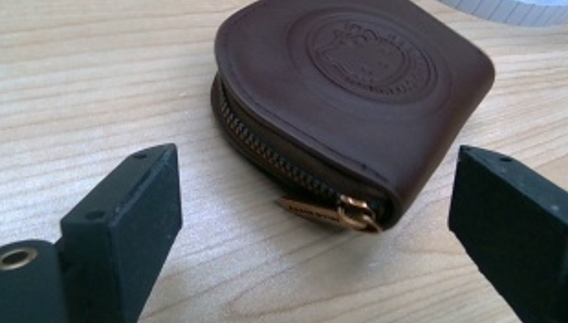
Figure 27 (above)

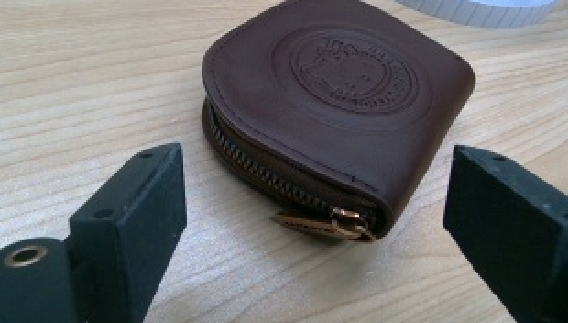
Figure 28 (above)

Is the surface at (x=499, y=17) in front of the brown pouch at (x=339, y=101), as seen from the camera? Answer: no
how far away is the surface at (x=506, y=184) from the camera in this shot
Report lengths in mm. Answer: approximately 79 millimeters
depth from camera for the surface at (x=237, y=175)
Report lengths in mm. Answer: approximately 147 millimeters
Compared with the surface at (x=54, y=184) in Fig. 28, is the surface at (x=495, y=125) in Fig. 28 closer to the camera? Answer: no
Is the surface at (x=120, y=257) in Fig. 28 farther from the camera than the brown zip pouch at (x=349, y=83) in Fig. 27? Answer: no
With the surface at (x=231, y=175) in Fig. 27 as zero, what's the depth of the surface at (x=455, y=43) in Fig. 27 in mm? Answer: approximately 25 millimeters
